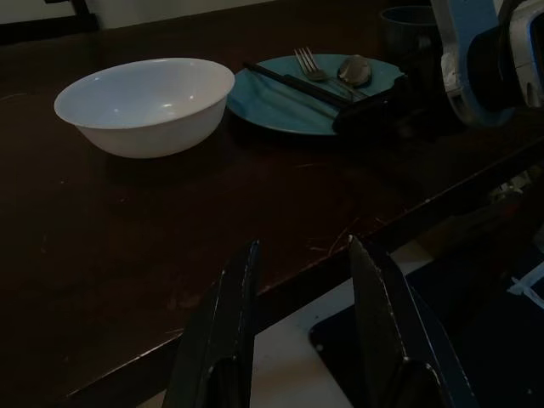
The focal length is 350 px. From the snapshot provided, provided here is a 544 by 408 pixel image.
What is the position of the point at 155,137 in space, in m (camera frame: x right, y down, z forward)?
(-0.088, -0.050, 0.255)

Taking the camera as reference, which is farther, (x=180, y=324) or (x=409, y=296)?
(x=180, y=324)

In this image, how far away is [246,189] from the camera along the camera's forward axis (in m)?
0.264

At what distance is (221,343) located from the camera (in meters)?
0.068

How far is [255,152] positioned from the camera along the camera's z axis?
302 mm

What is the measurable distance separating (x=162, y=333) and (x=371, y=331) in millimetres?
129

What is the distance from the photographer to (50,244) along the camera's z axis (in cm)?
22.7

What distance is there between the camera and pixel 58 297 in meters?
0.194

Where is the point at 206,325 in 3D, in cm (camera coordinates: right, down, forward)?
(-1.5, 2.5, 7.4)

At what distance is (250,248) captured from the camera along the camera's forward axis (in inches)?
4.05

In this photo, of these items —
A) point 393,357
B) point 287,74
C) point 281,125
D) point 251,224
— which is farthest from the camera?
point 287,74

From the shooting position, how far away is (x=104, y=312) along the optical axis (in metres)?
0.185

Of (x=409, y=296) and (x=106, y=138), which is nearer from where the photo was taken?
(x=409, y=296)

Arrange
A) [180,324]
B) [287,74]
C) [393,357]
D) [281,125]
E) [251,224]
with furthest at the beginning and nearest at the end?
1. [287,74]
2. [281,125]
3. [251,224]
4. [180,324]
5. [393,357]

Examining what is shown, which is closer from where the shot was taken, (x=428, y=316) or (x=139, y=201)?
(x=428, y=316)

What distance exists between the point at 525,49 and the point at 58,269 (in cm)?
28.8

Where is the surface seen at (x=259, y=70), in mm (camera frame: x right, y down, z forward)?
(-17, -155, 399)

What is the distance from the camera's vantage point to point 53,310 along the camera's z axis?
0.187 meters

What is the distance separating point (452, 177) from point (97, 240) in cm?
25.8

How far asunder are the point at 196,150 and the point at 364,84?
0.206m

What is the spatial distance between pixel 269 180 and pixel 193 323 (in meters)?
0.200

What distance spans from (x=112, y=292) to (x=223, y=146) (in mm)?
160

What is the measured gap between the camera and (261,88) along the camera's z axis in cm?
38.8
